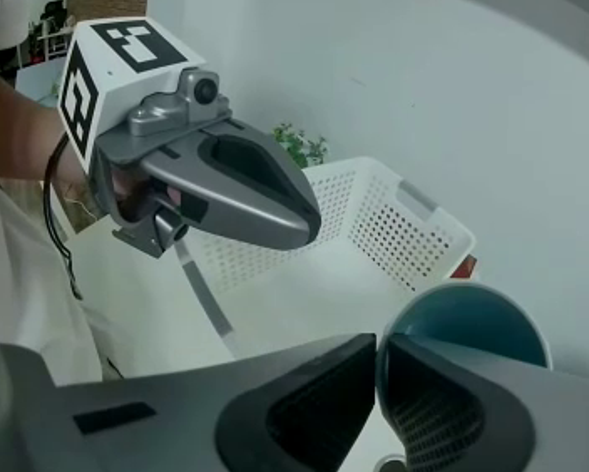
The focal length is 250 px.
A string stretched from the surface at 322,101 to the surface at 489,315 would measure 73.9 centimeters.
The z-distance from the camera to the surface at 325,189 is 42.1 centimeters.
Going straight from the surface at 494,243 to the surface at 501,34 covers 53.3 centimeters.
The surface at 322,101 has a depth from the camera of 69.4 centimeters.
Seen from the camera, of the surface at 501,34 and the surface at 489,315 the further one is the surface at 501,34.
